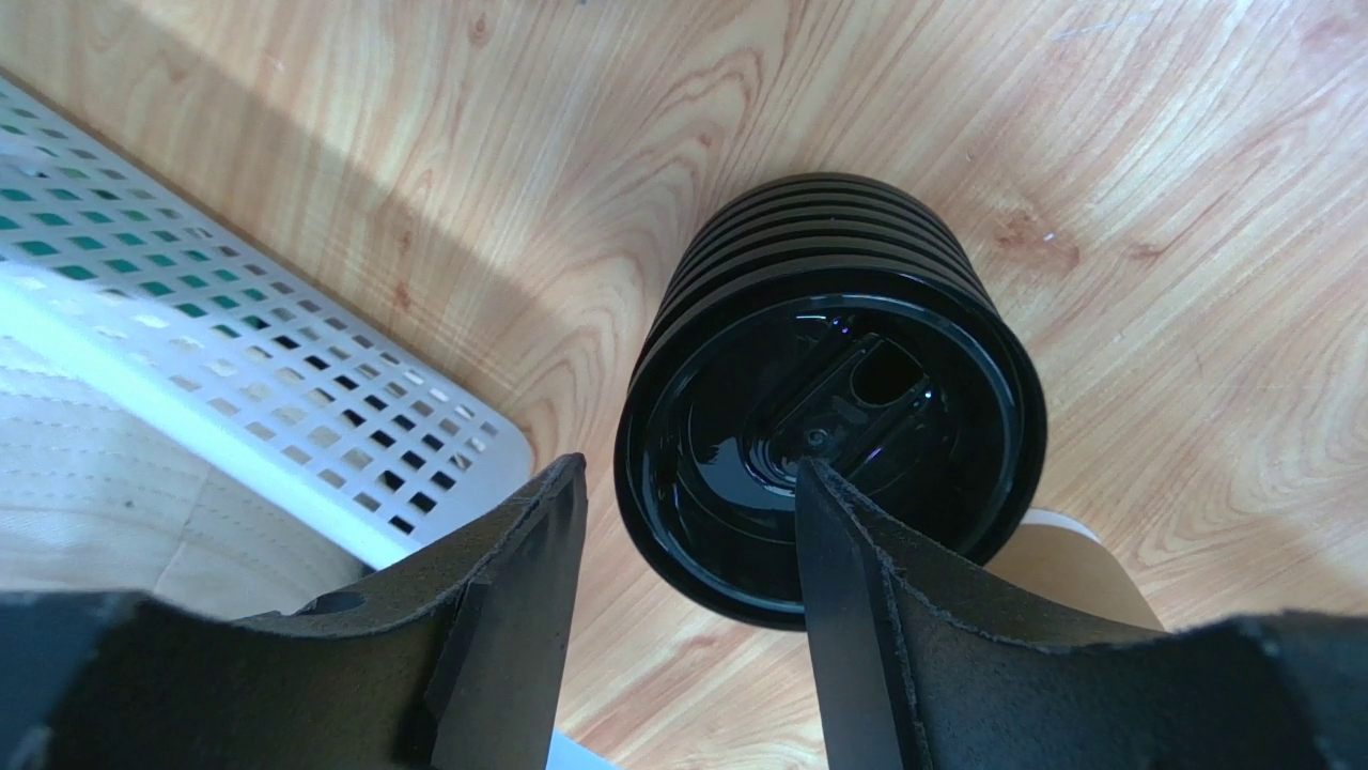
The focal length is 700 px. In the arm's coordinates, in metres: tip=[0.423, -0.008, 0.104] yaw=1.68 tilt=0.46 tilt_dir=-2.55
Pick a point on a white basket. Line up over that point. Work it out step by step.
White basket: at (210, 369)
Where the gripper would land: (693, 472)
Offset right in the image: about -0.123 m
Offset up in the image: about 0.010 m
Image right, in the arm's axes = (cos(yaw), sin(yaw)) = (cos(1.68), sin(1.68)) = (-0.109, 0.994)
Image up, in the arm's axes = (-sin(yaw), cos(yaw)) = (-0.994, -0.109)
Move = offset right * image right + offset up * image up = -0.123 * (-0.109, 0.994) + 0.010 * (-0.994, -0.109) = (0.003, -0.123) m
Target = tip + move = (0.423, -0.008) + (0.003, -0.123) = (0.426, -0.131) m
Distance to move = sqrt(0.003^2 + (-0.123)^2) = 0.123 m
Lined up to begin with (within 0.02 m)? 0.123 >= 0.02, so no
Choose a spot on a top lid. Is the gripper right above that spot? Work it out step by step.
Top lid: at (827, 385)
Where the gripper would land: (693, 472)
Offset right in the image: about 0.026 m
Offset up in the image: about 0.018 m
Image right, in the arm's axes = (cos(yaw), sin(yaw)) = (cos(1.68), sin(1.68)) = (-0.109, 0.994)
Image up, in the arm's axes = (-sin(yaw), cos(yaw)) = (-0.994, -0.109)
Move = offset right * image right + offset up * image up = 0.026 * (-0.109, 0.994) + 0.018 * (-0.994, -0.109) = (-0.021, 0.024) m
Target = tip + move = (0.423, -0.008) + (-0.021, 0.024) = (0.402, 0.016) m
Distance to move = sqrt((-0.021)^2 + 0.024^2) = 0.032 m
Lined up (within 0.02 m)? 0.032 >= 0.02, so no
